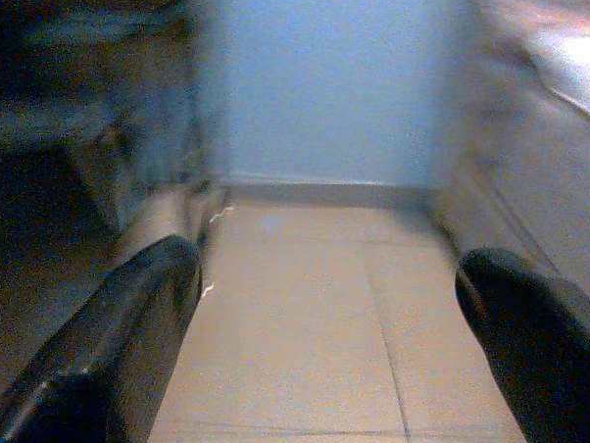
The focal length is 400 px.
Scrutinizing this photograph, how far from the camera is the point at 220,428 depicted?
0.76 m

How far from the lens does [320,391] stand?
80.3 cm

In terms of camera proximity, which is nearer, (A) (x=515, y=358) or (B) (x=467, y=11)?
(A) (x=515, y=358)

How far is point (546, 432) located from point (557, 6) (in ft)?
3.35

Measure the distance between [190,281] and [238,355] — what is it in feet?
2.72

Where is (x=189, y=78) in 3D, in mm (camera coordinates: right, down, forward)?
(-235, -318, 891)

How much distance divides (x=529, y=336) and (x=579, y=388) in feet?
0.04

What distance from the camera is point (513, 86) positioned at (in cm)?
82.9

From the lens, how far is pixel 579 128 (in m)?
0.65

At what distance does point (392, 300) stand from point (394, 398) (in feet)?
0.80

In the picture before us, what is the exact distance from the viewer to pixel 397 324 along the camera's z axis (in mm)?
912

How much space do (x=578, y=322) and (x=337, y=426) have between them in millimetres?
782

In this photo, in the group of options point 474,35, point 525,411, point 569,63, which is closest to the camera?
point 525,411

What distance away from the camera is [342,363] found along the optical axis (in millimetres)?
846

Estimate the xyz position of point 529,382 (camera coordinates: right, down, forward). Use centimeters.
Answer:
(4.5, 3.1, 7.5)

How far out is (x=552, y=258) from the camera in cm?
70.8

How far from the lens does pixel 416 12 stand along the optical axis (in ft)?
3.04

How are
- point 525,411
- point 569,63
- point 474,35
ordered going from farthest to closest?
point 474,35
point 569,63
point 525,411

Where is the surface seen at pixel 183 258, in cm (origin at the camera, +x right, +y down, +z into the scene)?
(-2.5, 0.8, 9.0)

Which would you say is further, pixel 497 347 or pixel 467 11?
pixel 467 11

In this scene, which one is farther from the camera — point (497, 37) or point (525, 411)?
point (497, 37)

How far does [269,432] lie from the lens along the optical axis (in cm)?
74.9
